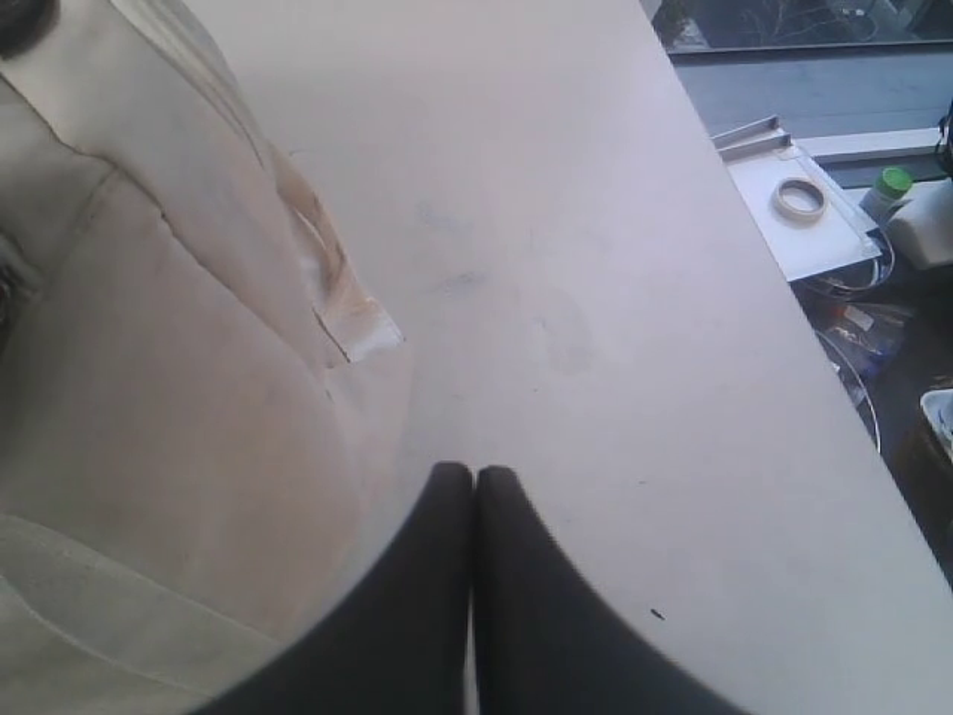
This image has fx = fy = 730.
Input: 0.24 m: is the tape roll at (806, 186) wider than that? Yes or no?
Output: no
